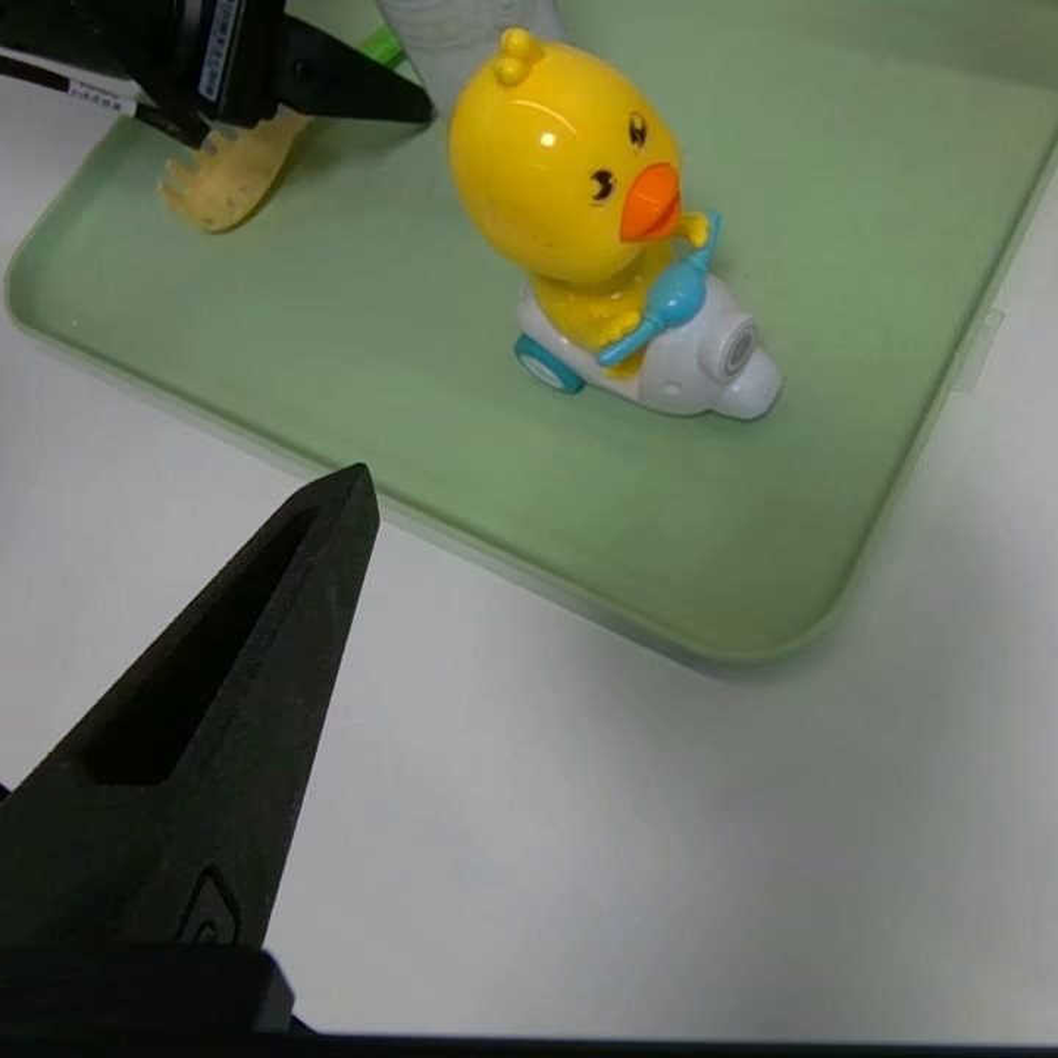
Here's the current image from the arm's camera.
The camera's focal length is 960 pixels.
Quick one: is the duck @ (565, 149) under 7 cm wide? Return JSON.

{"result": true}

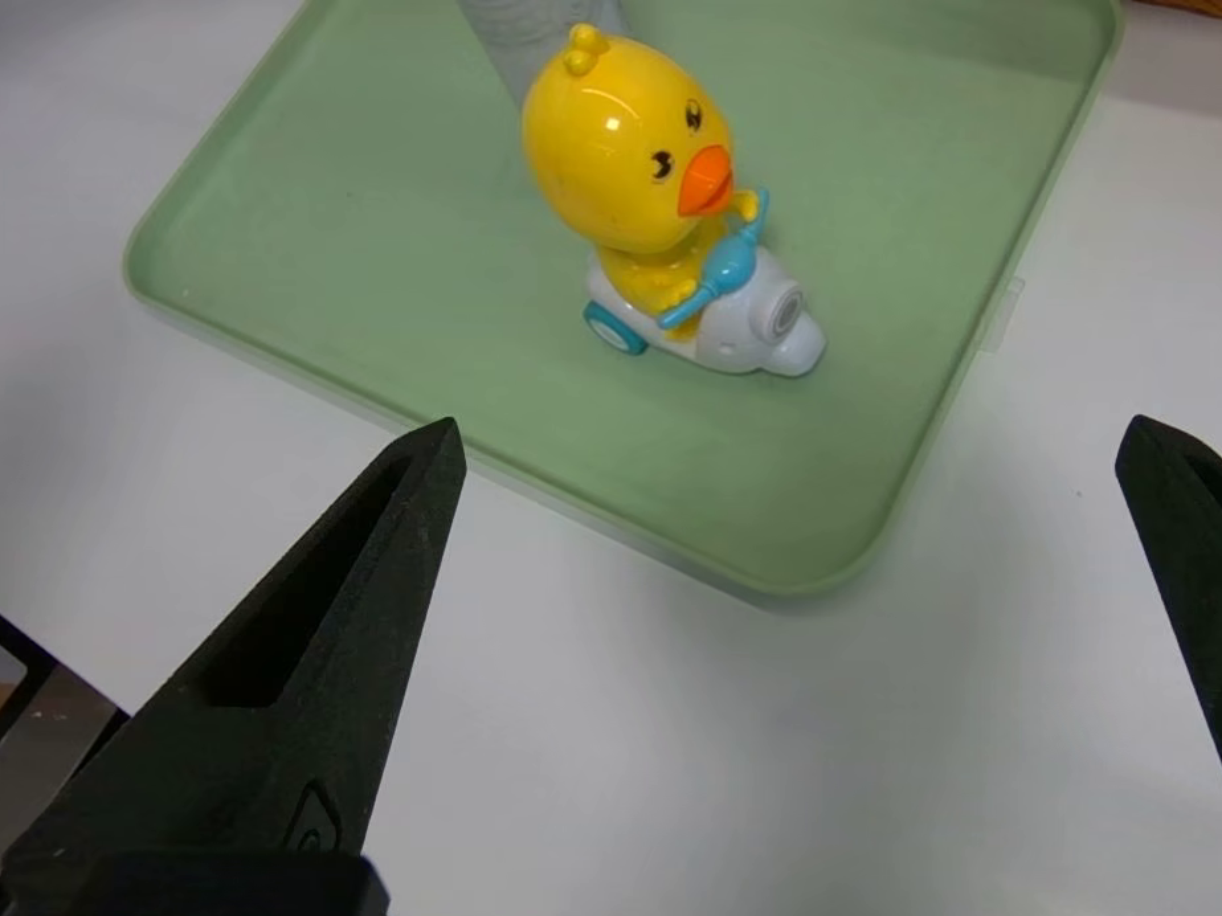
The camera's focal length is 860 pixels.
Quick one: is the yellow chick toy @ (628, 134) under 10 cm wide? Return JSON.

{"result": true}

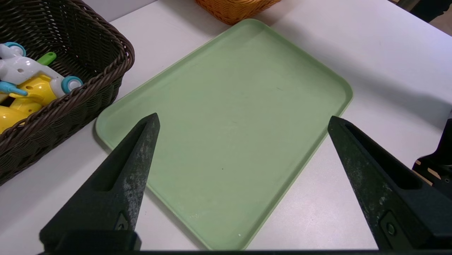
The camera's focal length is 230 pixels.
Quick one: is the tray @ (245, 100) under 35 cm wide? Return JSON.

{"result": true}

